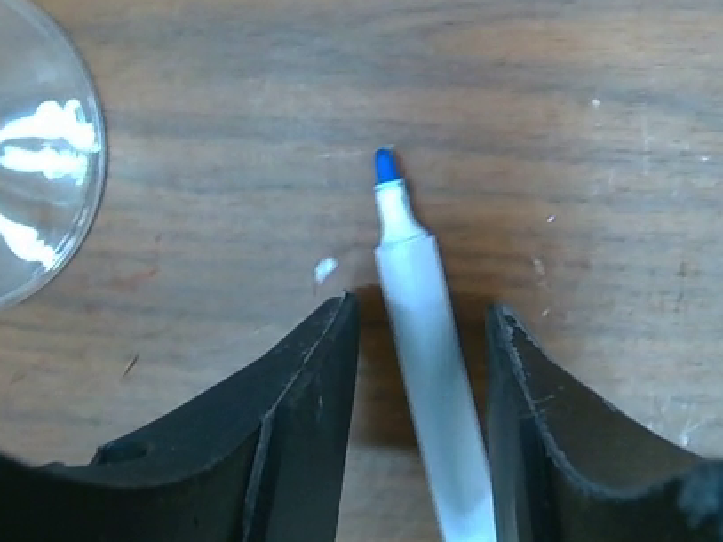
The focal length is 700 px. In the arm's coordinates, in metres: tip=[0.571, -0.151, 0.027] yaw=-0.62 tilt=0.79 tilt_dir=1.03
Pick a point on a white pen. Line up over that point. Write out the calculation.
White pen: pixel (407, 260)
Spot straight below the gripper: (418, 317)
Error right in the picture ≈ -0.002 m
Error up in the picture ≈ 0.013 m
Picture right, in the arm's axes = (cos(yaw), sin(yaw)) = (cos(-0.62), sin(-0.62)) = (0.814, -0.581)
Picture up, in the arm's axes = (-sin(yaw), cos(yaw)) = (0.581, 0.814)
Move = error right × picture right + error up × picture up = -0.002 × (0.814, -0.581) + 0.013 × (0.581, 0.814) = (0.006, 0.012) m
Goal = tip + move = (0.571, -0.151) + (0.006, 0.012) = (0.577, -0.139) m
Distance to move = √(0.006² + 0.012²) = 0.013 m
Already lined up (within 0.02 m)? 0.013 < 0.02, so yes
